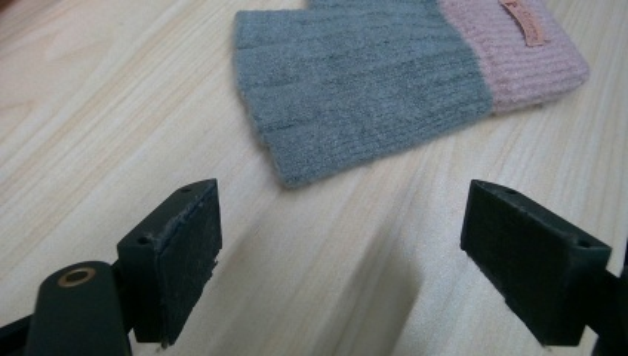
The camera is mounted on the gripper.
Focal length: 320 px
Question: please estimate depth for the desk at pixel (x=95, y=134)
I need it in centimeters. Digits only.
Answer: 12.8

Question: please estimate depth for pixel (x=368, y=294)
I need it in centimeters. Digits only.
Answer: 11.3

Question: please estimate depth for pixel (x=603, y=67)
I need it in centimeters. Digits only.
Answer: 17.0

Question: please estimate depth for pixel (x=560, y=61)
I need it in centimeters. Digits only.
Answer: 14.6

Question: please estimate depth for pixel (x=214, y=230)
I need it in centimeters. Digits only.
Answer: 8.8

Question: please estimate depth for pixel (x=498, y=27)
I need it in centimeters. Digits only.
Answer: 15.0

